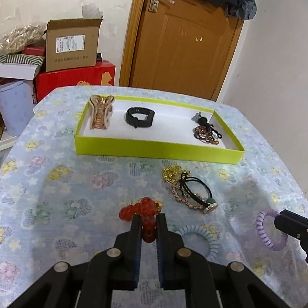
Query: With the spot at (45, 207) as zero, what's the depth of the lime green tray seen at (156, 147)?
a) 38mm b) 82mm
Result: b
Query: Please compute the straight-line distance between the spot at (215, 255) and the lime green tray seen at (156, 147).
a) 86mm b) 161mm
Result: b
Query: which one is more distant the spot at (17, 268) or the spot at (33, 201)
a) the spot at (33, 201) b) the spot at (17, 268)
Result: a
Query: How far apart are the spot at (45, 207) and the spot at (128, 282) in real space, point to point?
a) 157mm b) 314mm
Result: a
